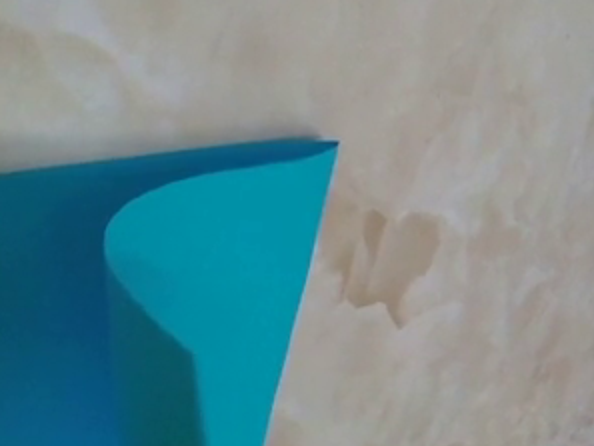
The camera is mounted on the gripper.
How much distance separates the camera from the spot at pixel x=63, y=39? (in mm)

96

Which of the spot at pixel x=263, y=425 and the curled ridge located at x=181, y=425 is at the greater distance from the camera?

spot at pixel x=263, y=425

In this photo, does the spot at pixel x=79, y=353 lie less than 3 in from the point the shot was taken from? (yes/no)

No

